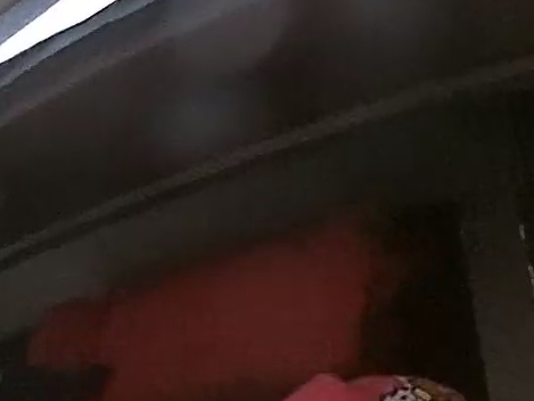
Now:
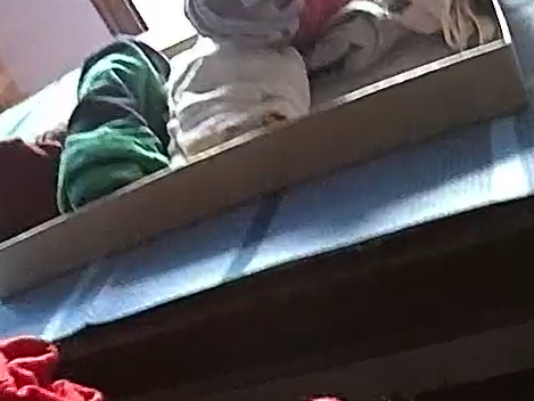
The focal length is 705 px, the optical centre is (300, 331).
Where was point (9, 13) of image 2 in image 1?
out of view
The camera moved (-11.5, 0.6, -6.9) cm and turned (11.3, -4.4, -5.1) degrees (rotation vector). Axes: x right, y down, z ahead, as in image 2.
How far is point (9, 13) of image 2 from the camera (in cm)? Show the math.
In image 1: out of view, so can't triangulate
Depth ≈ 134.0 cm
